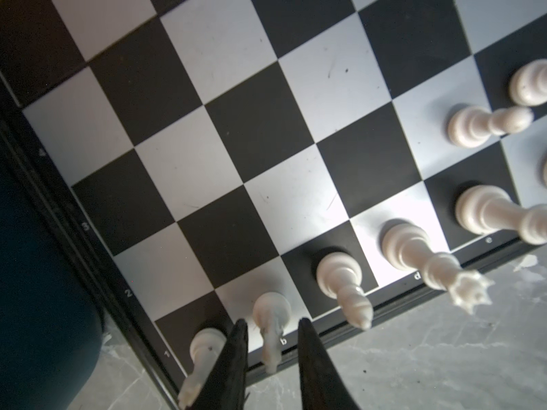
Query: Which of the bishop or the white rook does not have the other one to its left, from the camera's view?
a) the bishop
b) the white rook
Result: b
Query: If a reach ended at the white rook instead of the bishop, which way must the arm go to fix it, right or left?
a) right
b) left
Result: a
